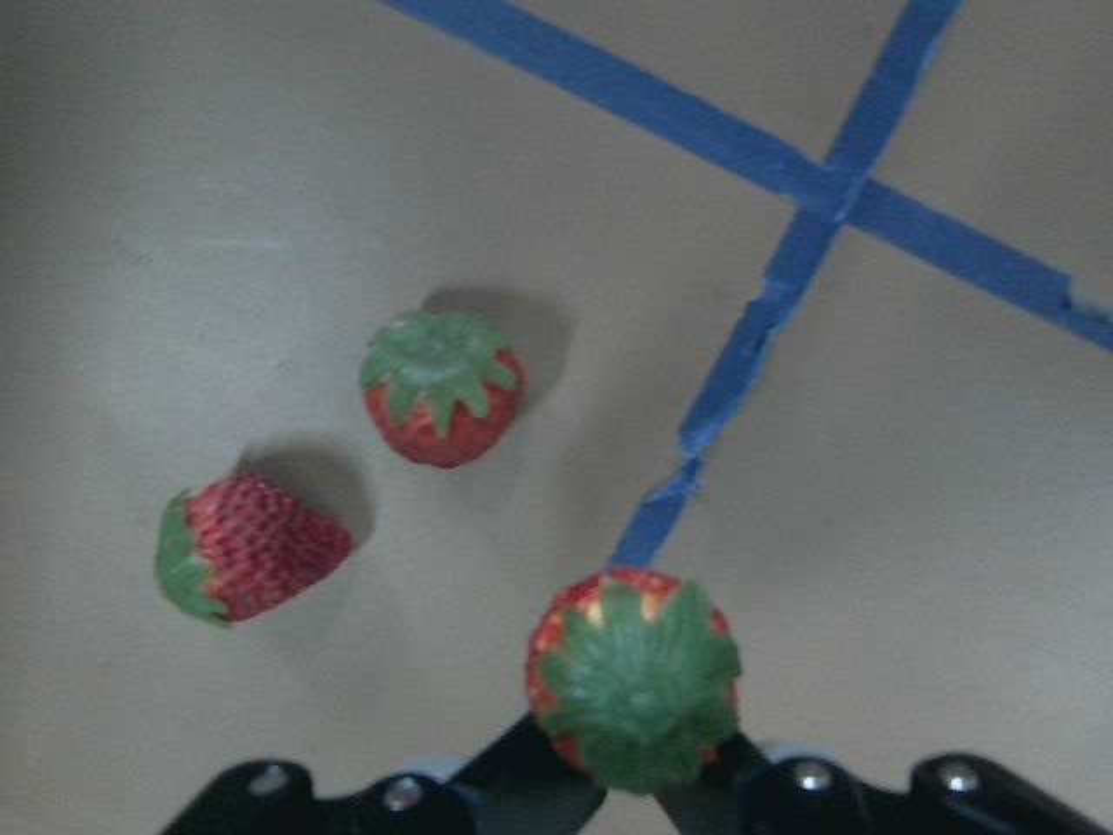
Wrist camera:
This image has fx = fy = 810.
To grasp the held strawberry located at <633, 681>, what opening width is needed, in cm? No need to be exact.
roughly 3 centimetres
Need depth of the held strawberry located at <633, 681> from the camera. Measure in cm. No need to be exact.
roughly 11 centimetres
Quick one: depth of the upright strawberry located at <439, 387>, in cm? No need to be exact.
roughly 15 centimetres
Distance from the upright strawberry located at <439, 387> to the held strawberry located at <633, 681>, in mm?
roughly 64 millimetres
